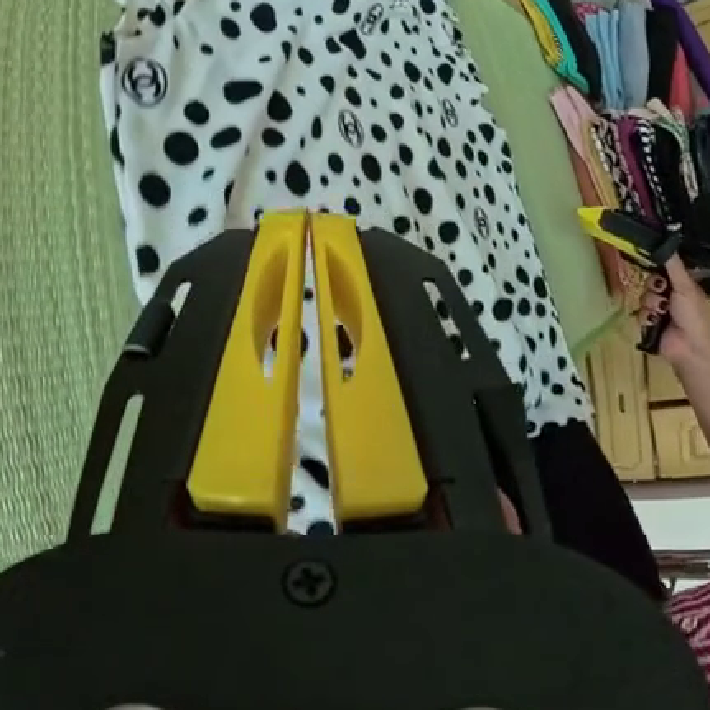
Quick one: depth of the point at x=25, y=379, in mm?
217 millimeters

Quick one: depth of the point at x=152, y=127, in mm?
261 millimeters

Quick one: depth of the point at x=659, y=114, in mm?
744 millimeters

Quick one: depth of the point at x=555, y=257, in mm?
697 millimeters

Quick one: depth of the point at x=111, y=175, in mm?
249 millimeters

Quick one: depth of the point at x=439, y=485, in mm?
73 millimeters

